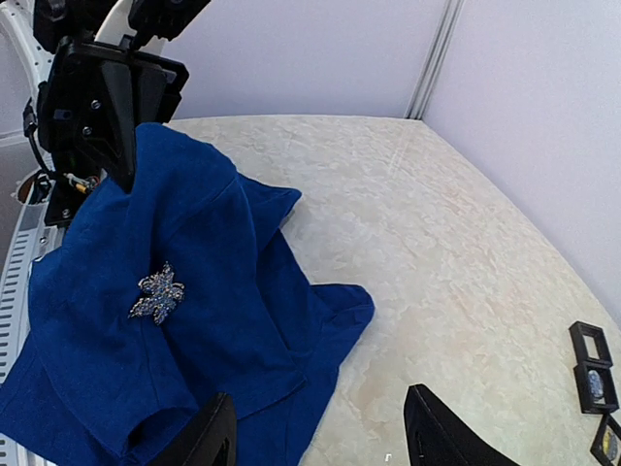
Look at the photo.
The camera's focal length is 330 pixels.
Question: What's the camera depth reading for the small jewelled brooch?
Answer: 18 cm

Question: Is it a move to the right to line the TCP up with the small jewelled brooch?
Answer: no

